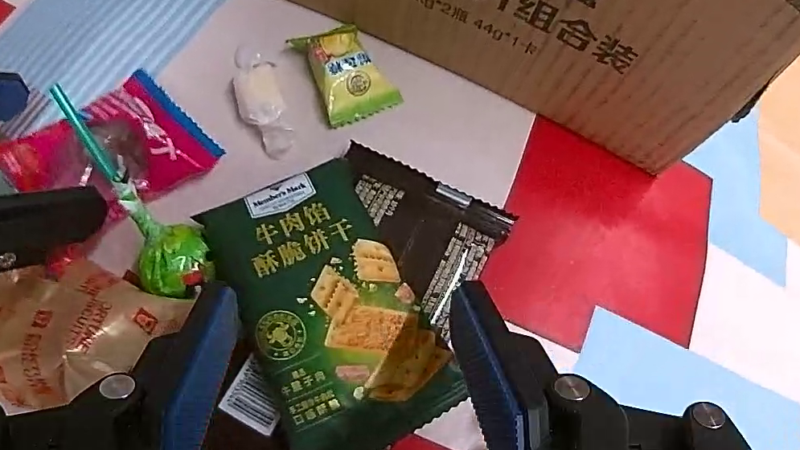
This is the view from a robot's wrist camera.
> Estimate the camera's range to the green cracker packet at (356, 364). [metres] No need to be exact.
approx. 0.12 metres
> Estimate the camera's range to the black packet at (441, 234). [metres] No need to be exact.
approx. 0.15 metres
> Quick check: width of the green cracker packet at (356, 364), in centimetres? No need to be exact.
approx. 4 centimetres
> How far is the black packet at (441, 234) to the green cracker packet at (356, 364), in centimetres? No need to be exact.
approx. 5 centimetres
